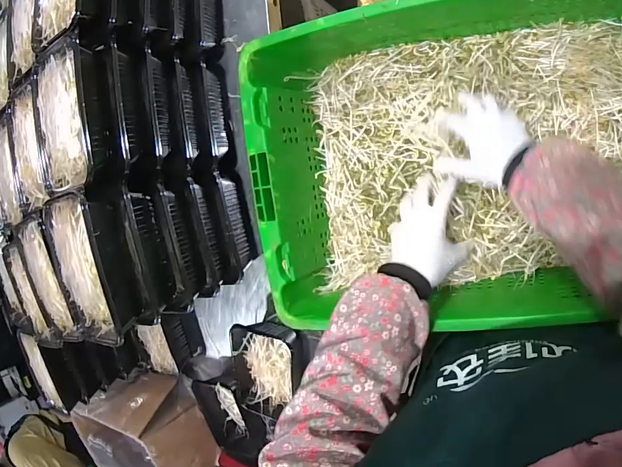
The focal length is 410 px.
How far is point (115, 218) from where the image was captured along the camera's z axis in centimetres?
48.3

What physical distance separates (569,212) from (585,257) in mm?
46

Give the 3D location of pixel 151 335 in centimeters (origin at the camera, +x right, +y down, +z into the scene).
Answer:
(-34.0, 21.2, 80.1)

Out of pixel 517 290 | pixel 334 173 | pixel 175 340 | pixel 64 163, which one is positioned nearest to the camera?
pixel 64 163

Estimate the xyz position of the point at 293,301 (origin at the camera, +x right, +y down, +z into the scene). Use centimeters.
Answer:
(-2.6, 9.5, 58.1)

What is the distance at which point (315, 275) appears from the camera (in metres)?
0.647

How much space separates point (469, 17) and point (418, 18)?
7.1cm

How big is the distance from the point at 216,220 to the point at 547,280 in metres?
0.493

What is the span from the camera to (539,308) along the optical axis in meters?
0.445

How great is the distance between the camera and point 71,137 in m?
0.420

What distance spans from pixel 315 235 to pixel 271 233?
0.087m

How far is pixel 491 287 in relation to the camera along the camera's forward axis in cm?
52.3

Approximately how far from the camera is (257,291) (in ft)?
2.351

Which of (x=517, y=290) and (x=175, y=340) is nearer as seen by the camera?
(x=517, y=290)

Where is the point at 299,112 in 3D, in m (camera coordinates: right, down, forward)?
(-0.021, -0.181, 0.604)

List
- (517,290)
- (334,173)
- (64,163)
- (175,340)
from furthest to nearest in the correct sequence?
1. (175,340)
2. (334,173)
3. (517,290)
4. (64,163)

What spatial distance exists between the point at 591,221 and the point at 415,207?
246mm

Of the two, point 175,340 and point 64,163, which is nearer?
point 64,163

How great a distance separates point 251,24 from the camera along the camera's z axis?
604 mm

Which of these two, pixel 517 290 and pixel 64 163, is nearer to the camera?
pixel 64 163

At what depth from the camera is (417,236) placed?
1.630 ft

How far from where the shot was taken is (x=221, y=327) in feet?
2.564

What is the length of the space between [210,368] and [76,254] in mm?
477
